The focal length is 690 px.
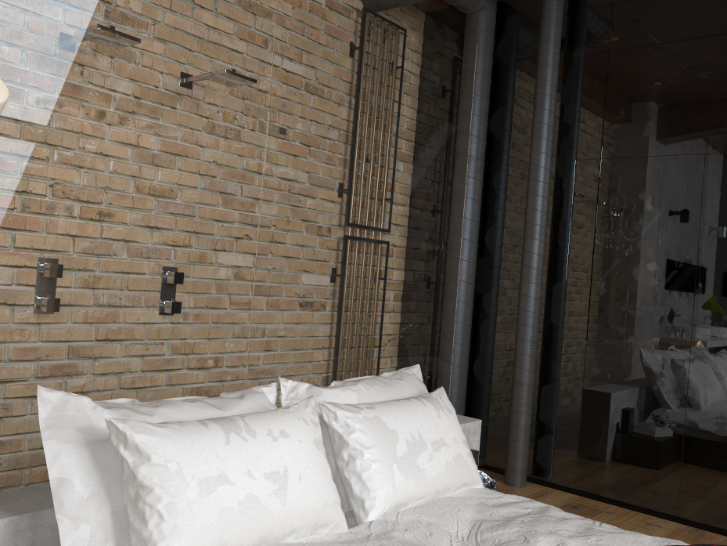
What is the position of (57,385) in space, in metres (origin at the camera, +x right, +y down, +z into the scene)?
(-0.91, 0.33, 2.08)

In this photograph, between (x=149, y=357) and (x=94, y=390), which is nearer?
(x=94, y=390)

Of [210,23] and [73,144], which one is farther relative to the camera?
[210,23]

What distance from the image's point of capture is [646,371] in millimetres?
3910

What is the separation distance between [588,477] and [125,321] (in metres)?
2.99

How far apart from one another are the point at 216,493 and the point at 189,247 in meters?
0.93

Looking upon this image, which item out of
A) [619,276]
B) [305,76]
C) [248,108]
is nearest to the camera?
[248,108]

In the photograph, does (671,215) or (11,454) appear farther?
(671,215)

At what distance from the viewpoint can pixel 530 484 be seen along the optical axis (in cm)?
422

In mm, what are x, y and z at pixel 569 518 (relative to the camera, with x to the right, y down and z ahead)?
(707, 844, 2378)

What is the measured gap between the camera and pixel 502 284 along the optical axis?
453 cm

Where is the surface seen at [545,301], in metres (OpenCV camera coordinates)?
(1.14, 0.18, 4.33)

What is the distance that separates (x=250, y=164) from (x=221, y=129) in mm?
175

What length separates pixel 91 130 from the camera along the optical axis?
6.92 ft

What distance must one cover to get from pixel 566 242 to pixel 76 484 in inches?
129

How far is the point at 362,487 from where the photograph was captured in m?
2.27

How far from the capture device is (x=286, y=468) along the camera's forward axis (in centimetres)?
198

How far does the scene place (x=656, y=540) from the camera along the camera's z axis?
2261 mm

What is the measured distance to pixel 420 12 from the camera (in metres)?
3.31

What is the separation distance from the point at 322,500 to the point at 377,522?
256 millimetres

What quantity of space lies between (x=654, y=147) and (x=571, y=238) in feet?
2.31

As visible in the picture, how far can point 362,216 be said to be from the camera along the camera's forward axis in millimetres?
3080

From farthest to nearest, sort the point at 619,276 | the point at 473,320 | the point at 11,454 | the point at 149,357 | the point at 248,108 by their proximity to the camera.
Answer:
the point at 473,320
the point at 619,276
the point at 248,108
the point at 149,357
the point at 11,454
